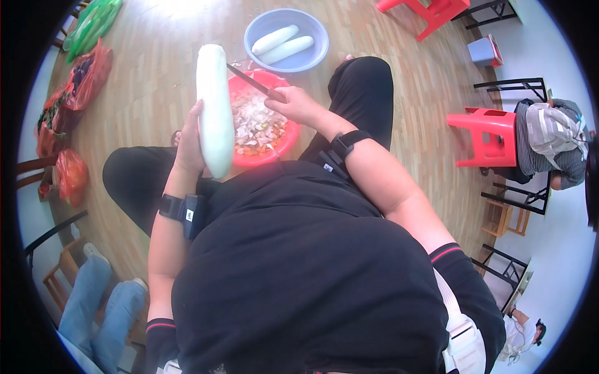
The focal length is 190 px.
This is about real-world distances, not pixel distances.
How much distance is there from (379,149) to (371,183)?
5.6cm

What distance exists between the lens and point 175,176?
0.828 ft

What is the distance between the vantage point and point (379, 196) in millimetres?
287

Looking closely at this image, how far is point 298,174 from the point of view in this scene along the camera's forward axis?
0.914 ft

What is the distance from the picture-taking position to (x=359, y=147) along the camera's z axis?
0.289m

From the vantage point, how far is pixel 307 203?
0.738ft

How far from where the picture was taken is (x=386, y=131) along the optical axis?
363mm

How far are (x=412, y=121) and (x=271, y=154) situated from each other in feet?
2.402

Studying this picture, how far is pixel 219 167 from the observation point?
0.960 feet

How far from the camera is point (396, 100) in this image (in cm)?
81.1

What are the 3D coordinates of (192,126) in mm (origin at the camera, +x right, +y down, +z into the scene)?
(-179, -86, 245)

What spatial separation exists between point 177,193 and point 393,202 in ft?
1.101

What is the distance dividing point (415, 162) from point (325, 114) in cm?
79.5

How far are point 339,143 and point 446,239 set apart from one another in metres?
0.213

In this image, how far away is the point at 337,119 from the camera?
305mm

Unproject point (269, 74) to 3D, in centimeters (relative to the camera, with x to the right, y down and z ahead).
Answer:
(-13.6, -37.0, 56.9)

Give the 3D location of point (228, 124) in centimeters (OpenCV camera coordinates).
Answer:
(-13.1, -9.6, 28.3)
